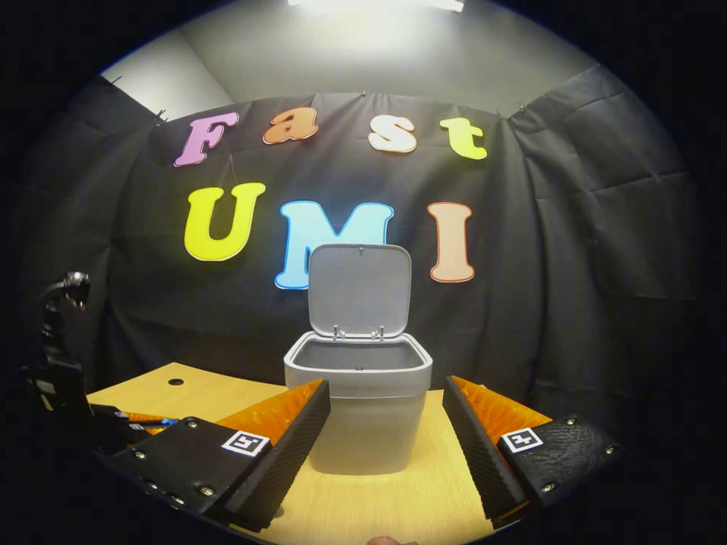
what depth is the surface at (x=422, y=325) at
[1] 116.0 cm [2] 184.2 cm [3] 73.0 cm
[3]
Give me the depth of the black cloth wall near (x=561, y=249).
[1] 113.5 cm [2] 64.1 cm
[2]
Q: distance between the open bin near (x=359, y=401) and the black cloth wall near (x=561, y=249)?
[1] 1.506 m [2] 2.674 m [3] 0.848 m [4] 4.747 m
[3]
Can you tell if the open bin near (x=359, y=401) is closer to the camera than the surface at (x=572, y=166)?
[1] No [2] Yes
[2]
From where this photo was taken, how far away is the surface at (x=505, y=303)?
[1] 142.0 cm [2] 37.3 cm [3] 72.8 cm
[3]
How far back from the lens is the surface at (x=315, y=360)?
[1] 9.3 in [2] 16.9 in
[2]
